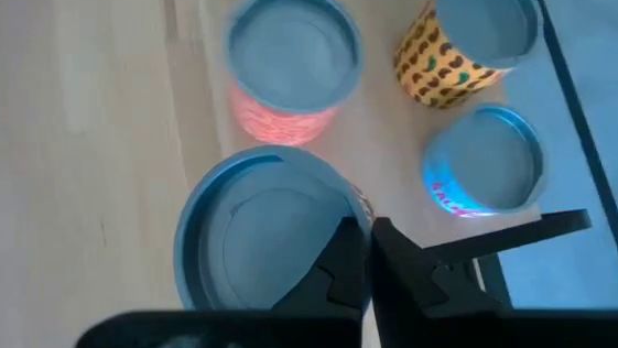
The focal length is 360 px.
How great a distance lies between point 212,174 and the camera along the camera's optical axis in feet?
0.38

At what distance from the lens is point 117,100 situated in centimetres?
34.7

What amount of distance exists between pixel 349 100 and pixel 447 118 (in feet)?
0.22

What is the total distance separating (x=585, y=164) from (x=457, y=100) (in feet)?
5.36

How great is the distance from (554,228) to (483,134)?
0.219 feet

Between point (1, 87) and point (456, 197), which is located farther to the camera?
point (1, 87)

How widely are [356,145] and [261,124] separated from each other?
6.2cm

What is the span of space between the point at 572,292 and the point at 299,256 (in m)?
1.63

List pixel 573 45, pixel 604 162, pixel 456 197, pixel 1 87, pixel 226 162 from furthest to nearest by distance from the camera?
pixel 573 45
pixel 604 162
pixel 1 87
pixel 456 197
pixel 226 162

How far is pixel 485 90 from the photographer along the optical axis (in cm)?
24.1

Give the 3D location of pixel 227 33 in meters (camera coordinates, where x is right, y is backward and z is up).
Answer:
(-0.035, -0.158, 0.061)

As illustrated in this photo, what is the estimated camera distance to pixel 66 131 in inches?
13.11

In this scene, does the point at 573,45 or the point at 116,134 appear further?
the point at 573,45

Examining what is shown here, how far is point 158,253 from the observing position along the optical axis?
323 mm

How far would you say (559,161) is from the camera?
142.7cm

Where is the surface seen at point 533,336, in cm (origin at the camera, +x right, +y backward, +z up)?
(2.1, -3.2, -1.5)

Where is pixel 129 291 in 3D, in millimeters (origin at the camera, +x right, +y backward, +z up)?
(-156, -313, -102)

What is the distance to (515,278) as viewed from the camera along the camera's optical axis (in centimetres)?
128.1

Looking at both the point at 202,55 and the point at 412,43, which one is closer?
the point at 412,43

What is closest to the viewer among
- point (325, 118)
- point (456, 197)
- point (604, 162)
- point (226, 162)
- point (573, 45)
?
point (226, 162)

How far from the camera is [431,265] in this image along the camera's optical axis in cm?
7.3

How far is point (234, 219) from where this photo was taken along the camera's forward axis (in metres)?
0.12

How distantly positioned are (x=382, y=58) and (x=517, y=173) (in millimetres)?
110
